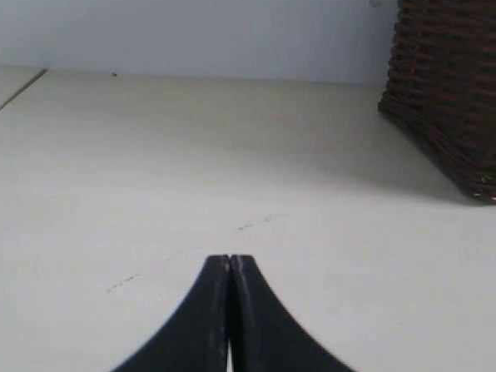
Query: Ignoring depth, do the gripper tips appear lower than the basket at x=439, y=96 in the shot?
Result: yes
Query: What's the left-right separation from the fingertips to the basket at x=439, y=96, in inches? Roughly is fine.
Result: 9 to the right
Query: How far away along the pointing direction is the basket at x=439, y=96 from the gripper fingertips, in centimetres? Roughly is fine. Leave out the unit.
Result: 35
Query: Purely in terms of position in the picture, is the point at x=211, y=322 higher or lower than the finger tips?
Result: lower
